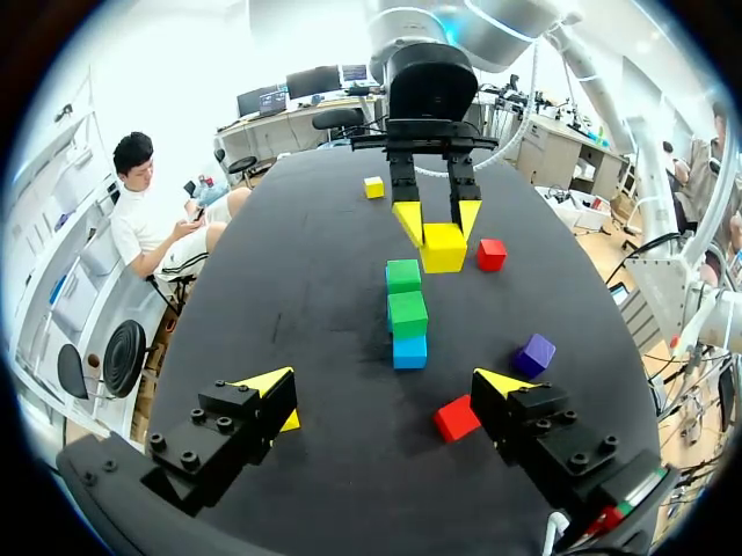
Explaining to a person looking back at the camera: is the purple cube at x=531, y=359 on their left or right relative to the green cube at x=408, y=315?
left
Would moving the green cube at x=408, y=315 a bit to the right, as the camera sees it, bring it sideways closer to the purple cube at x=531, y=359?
yes
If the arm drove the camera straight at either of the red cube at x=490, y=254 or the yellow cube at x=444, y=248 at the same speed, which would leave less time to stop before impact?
the yellow cube
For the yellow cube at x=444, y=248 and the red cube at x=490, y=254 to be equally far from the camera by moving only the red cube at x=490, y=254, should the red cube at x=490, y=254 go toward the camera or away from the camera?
toward the camera
